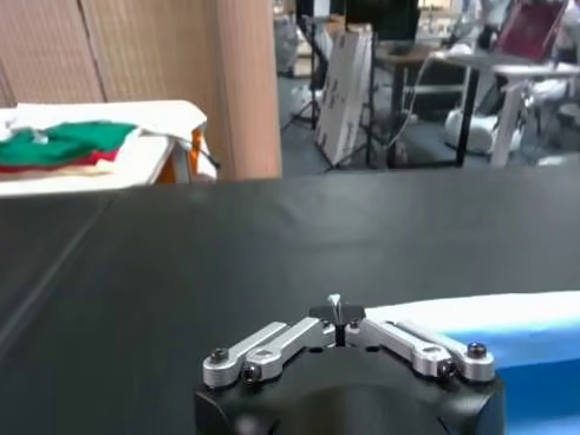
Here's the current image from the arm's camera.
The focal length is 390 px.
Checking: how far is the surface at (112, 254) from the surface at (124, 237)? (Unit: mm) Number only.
36

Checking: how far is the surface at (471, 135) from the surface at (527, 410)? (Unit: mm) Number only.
2778

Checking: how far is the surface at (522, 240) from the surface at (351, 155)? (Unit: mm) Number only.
2133

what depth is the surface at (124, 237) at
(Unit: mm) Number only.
482

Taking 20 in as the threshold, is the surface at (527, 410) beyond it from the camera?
no

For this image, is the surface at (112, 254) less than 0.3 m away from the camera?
no

